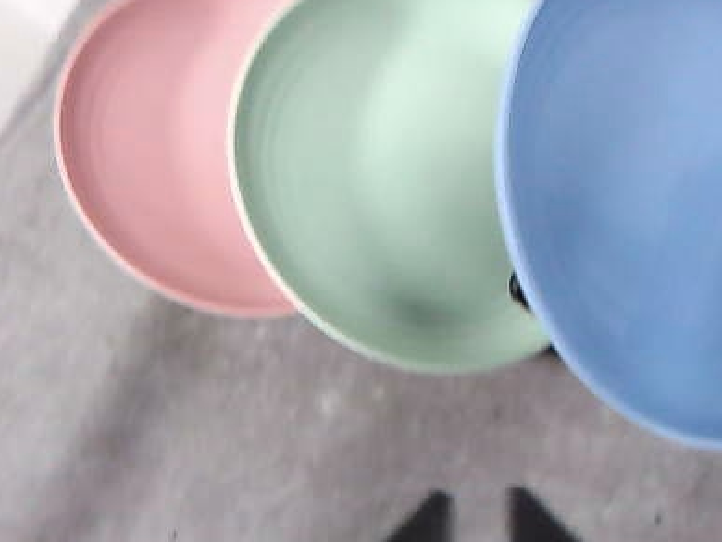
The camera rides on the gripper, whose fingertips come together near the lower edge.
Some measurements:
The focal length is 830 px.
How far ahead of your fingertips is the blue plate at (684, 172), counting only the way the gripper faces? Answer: 22.7 cm
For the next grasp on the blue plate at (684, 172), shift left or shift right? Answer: right
